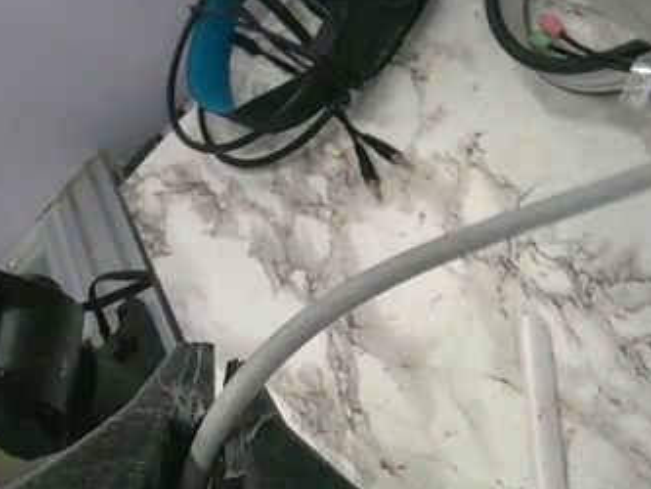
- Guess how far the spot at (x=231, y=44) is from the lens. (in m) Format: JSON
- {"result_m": 0.599}
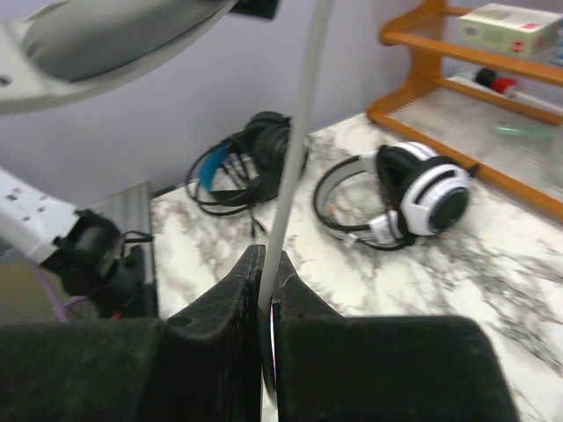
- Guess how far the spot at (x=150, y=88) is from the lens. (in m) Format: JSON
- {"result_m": 0.618}
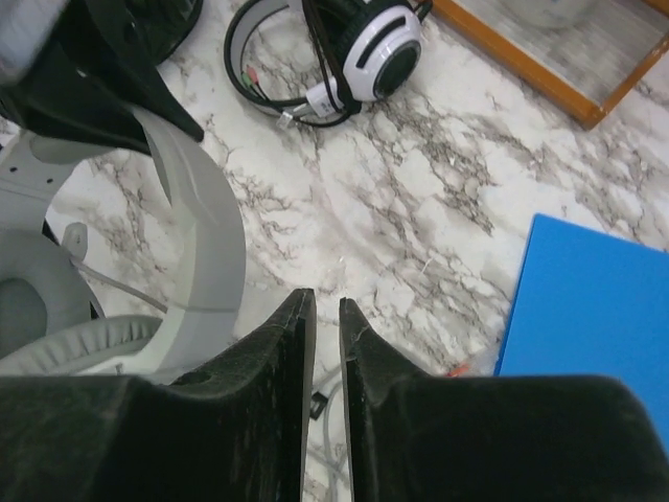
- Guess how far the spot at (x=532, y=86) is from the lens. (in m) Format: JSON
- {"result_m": 0.463}
